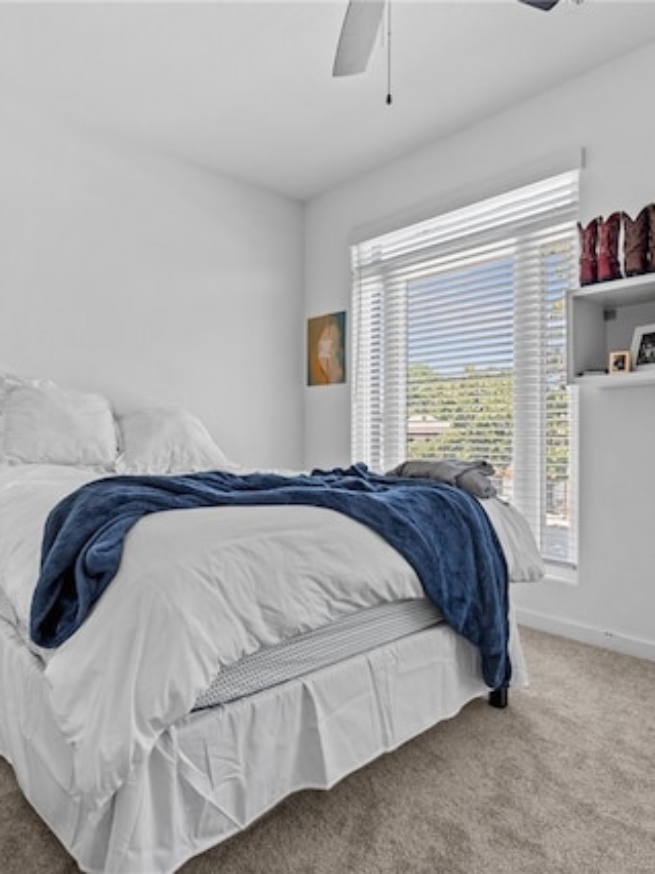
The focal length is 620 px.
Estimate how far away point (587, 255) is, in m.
2.67
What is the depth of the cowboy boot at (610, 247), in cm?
259.8
